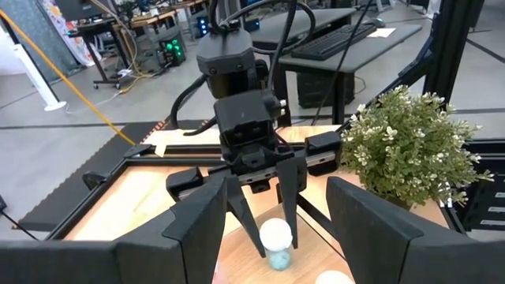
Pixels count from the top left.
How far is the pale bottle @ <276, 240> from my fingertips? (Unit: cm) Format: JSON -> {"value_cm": 12.2}
